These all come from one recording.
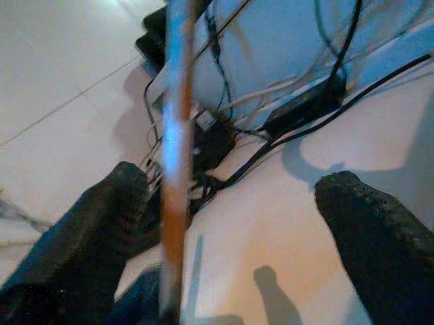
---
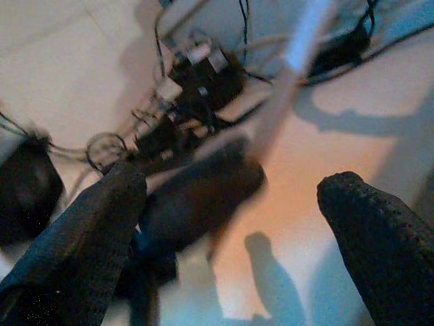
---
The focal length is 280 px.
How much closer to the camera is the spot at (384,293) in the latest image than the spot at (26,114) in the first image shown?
0.572 m
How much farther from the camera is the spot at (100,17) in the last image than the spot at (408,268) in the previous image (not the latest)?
0.599 m
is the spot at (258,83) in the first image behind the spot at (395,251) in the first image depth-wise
yes
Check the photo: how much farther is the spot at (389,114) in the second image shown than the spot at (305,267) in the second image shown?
0.075 m
